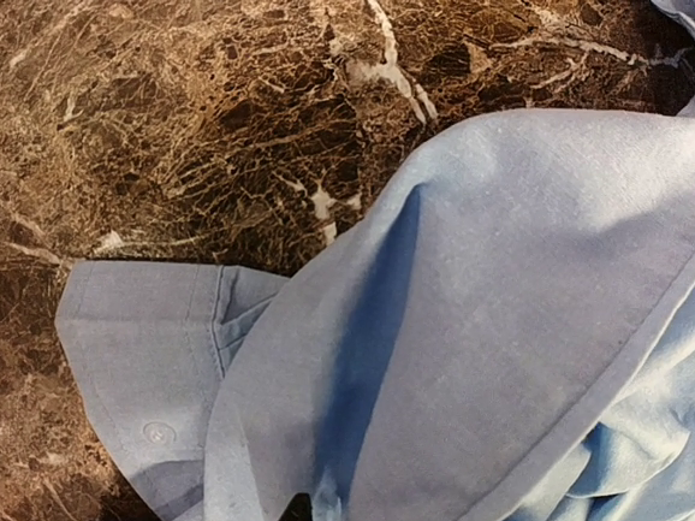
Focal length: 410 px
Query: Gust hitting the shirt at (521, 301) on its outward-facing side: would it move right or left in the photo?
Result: left
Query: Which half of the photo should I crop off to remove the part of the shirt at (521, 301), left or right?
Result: right
